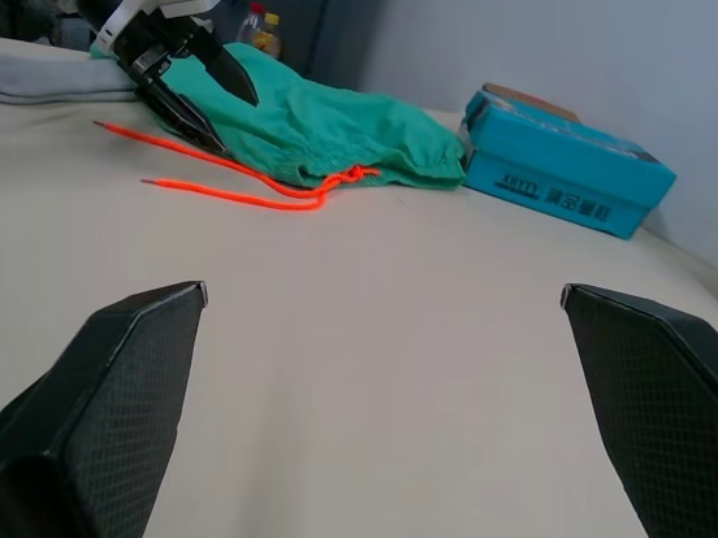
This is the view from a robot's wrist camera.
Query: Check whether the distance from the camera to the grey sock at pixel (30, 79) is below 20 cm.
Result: no
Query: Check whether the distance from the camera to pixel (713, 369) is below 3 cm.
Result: no
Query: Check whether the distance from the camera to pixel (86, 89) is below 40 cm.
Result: no
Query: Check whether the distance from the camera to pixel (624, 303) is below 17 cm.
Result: yes
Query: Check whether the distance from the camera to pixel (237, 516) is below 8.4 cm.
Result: no
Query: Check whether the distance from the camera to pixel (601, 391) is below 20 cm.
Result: yes
